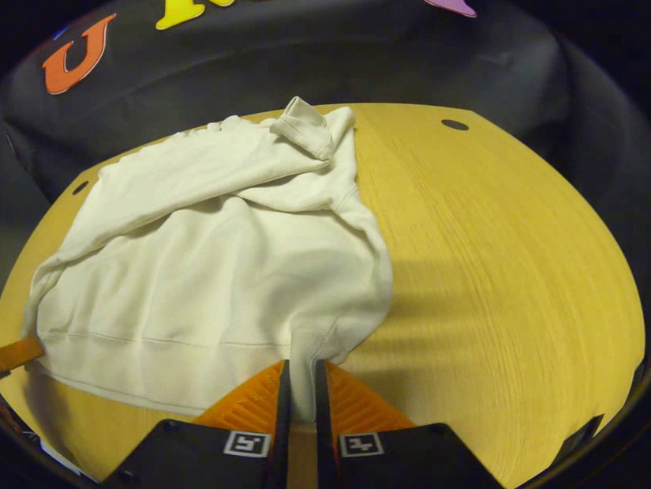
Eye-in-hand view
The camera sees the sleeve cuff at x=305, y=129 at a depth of 25.8 cm.
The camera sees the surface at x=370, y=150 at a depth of 32.5 cm.
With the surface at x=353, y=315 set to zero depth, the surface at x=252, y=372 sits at -3.0 cm.
